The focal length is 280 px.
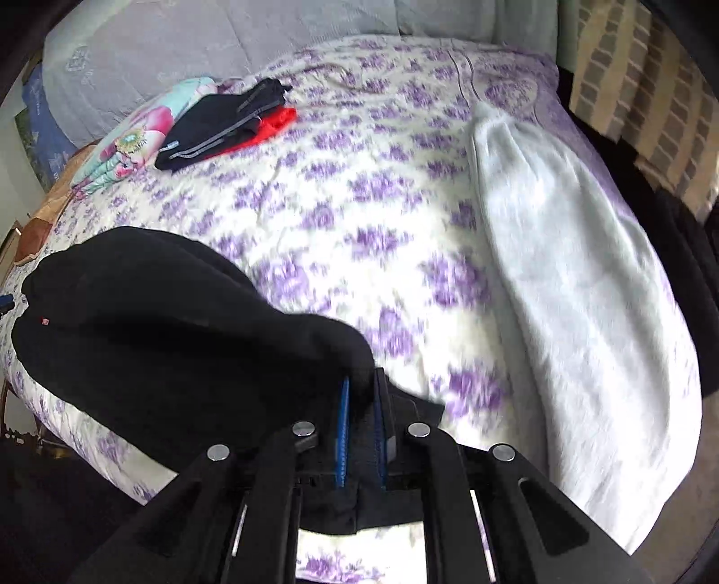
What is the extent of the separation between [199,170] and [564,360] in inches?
22.25

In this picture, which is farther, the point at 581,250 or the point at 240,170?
the point at 240,170

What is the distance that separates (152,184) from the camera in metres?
0.403

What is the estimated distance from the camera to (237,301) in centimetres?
13.9

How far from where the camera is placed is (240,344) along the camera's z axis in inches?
5.50

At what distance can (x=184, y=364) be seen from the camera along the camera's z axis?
146mm

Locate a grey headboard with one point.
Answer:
(202, 40)

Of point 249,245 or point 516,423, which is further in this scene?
point 249,245

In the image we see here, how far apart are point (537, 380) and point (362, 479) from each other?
12.4 centimetres

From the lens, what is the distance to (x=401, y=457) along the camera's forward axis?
0.229ft

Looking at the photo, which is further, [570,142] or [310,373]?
[570,142]

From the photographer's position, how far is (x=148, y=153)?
449 millimetres

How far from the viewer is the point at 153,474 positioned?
144 mm

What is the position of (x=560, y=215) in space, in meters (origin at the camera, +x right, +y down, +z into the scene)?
(0.214, -0.097, 0.230)

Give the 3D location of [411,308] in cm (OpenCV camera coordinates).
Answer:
(3.9, 0.2, 21.6)

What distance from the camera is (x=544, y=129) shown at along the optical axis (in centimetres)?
38.4

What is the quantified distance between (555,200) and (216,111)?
618 millimetres

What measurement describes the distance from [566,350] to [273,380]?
0.627 feet
